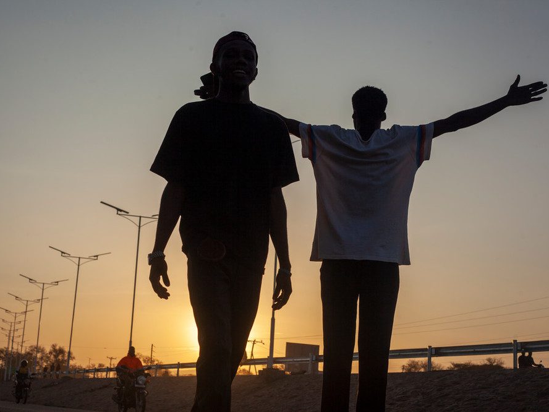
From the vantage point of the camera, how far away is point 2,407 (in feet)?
57.5

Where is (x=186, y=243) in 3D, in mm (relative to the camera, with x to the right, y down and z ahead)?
(-424, 180, 3793)

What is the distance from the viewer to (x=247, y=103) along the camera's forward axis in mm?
4092

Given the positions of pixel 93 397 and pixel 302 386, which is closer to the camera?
pixel 302 386

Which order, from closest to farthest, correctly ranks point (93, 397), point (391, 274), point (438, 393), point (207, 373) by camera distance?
point (207, 373) < point (391, 274) < point (438, 393) < point (93, 397)

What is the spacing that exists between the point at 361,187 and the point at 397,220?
0.87ft

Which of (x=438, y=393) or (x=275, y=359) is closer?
(x=438, y=393)

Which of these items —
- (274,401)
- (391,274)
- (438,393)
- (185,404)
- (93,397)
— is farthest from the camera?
(93,397)

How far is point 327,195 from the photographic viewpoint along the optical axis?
4.39 metres

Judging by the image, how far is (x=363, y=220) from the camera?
426 cm

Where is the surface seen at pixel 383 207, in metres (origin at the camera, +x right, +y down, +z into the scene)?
(0.59, 0.01, 4.28)

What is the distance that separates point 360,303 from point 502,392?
36.7ft

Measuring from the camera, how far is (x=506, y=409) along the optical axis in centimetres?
1312

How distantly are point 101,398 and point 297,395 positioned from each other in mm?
14697

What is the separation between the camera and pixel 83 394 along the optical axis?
36.2 metres

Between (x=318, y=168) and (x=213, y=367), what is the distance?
4.82 ft

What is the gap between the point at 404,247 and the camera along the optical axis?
426 cm

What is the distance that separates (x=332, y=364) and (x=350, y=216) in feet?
2.60

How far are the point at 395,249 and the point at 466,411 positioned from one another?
34.4 feet

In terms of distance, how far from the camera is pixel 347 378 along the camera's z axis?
165 inches

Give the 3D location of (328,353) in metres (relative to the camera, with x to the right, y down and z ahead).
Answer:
(0.29, 0.79, 4.22)

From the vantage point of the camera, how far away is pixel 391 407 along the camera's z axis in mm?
15768

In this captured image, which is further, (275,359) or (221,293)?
(275,359)
